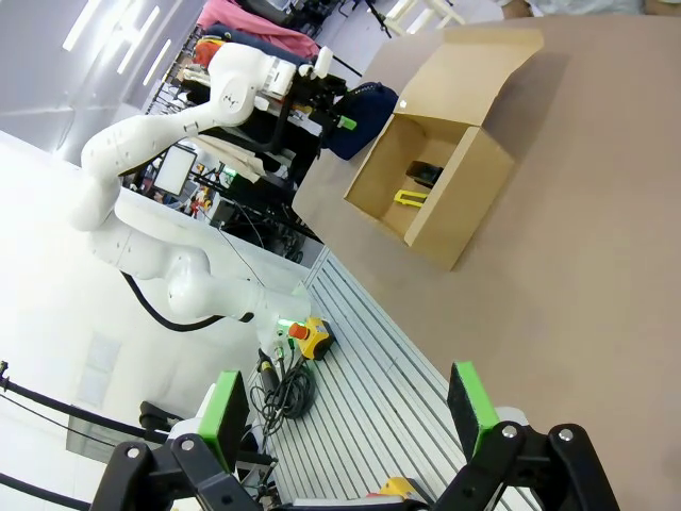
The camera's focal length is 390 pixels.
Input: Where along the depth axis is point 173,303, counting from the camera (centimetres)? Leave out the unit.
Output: 87.5
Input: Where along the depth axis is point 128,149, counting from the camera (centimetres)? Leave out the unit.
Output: 67.1
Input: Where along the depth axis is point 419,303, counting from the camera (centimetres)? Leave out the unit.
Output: 55.0
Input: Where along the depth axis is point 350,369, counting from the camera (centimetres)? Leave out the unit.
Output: 84.6
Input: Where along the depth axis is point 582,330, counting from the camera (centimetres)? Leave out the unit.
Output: 33.3
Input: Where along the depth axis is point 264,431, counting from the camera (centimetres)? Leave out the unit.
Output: 103.9
